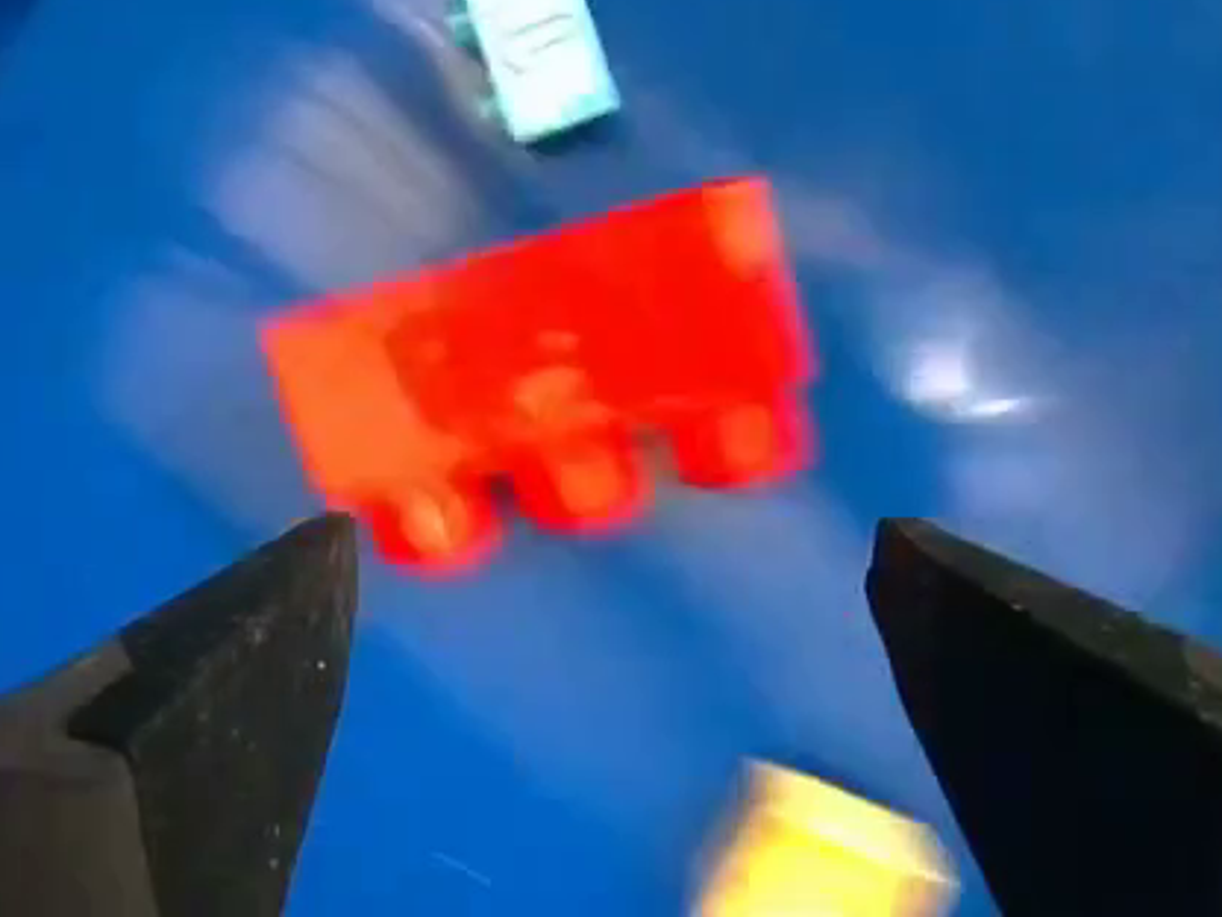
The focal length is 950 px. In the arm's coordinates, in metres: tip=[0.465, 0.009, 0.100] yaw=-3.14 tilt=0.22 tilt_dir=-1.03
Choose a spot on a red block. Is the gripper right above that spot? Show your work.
Red block: pixel (544, 371)
Spot straight below the gripper: (632, 423)
Error right in the picture: about -0.017 m
Error up in the picture: about 0.010 m
Picture right, in the arm's axes = (cos(yaw), sin(yaw)) = (cos(-3.14), sin(-3.14)) = (-1.000, -0.002)
Picture up, in the arm's axes = (-sin(yaw), cos(yaw)) = (0.002, -1.000)
Move = error right * picture right + error up * picture up = -0.017 * (-1.000, -0.002) + 0.010 * (0.002, -1.000) = (0.017, -0.010) m
Target = tip + move = (0.465, 0.009) + (0.017, -0.010) = (0.482, -0.001) m
Length of the move = sqrt(0.017^2 + (-0.010)^2) = 0.01972 m
Lined up (within 0.02 m)? 0.01972 < 0.02, so yes
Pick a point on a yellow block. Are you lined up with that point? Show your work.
Yellow block: pixel (823, 844)
Spot straight below the gripper: (632, 423)
Error right in the picture: about 0.044 m
Error up in the picture: about -0.097 m
Picture right, in the arm's axes = (cos(yaw), sin(yaw)) = (cos(-3.14), sin(-3.14)) = (-1.000, -0.002)
Picture up, in the arm's axes = (-sin(yaw), cos(yaw)) = (0.002, -1.000)
Move = error right * picture right + error up * picture up = 0.044 * (-1.000, -0.002) + (-0.097) * (0.002, -1.000) = (-0.044, 0.097) m
Target = tip + move = (0.465, 0.009) + (-0.044, 0.097) = (0.421, 0.106) m
Length of the move = sqrt((-0.044)^2 + 0.097^2) = 0.107 m
Lined up (within 0.02 m)? 0.107 >= 0.02, so no
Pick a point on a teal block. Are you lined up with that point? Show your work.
Teal block: pixel (536, 36)
Spot straight below the gripper: (632, 423)
Error right in the picture: about -0.021 m
Error up in the picture: about 0.075 m
Picture right, in the arm's axes = (cos(yaw), sin(yaw)) = (cos(-3.14), sin(-3.14)) = (-1.000, -0.002)
Picture up, in the arm's axes = (-sin(yaw), cos(yaw)) = (0.002, -1.000)
Move = error right * picture right + error up * picture up = -0.021 * (-1.000, -0.002) + 0.075 * (0.002, -1.000) = (0.021, -0.075) m
Target = tip + move = (0.465, 0.009) + (0.021, -0.075) = (0.486, -0.066) m
Length of the move = sqrt(0.021^2 + (-0.075)^2) = 0.078 m
Lined up (within 0.02 m)? 0.078 >= 0.02, so no
